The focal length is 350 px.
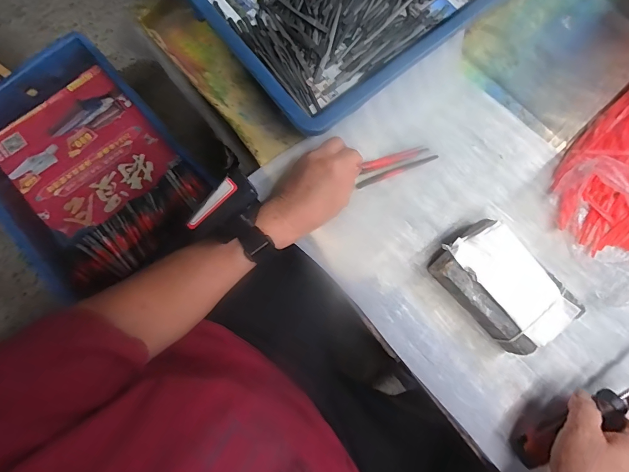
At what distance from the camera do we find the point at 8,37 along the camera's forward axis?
950 mm

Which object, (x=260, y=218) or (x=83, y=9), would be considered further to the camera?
(x=83, y=9)

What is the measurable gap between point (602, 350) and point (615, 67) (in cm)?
35.3

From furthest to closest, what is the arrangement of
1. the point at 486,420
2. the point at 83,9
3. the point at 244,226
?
the point at 83,9, the point at 486,420, the point at 244,226

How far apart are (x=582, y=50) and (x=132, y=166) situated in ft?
2.343

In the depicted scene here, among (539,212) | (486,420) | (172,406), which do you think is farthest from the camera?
(539,212)

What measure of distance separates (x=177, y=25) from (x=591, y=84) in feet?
1.769

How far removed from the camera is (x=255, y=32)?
0.420 metres

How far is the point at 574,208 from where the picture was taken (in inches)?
16.10

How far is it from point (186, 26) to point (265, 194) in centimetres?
26.5

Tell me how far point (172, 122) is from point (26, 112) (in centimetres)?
35.8

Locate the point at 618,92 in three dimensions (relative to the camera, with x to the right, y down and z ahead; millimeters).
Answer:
(381, -182, 441)

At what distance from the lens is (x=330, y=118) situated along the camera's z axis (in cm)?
35.7

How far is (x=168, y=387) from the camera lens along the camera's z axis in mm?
265

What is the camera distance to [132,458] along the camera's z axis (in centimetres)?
19.8

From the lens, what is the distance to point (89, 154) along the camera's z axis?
2.083 feet

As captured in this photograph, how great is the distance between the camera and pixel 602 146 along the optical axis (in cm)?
41.8

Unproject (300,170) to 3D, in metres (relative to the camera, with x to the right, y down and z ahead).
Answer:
(-0.014, -0.065, 0.343)

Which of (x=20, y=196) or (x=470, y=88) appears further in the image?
(x=20, y=196)

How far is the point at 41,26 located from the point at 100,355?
1199 millimetres

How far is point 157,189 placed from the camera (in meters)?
0.594

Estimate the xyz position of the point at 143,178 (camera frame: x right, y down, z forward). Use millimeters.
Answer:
(-314, -107, 637)
